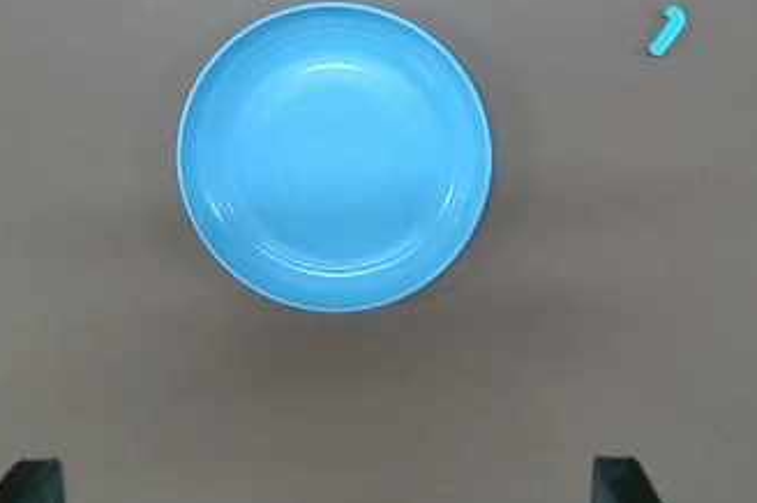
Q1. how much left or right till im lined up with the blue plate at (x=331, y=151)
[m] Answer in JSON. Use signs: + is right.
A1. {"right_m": -0.027}

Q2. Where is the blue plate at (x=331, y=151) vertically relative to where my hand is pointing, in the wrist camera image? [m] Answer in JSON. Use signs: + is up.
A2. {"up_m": 0.018}

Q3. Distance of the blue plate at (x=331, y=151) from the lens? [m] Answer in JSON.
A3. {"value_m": 0.582}

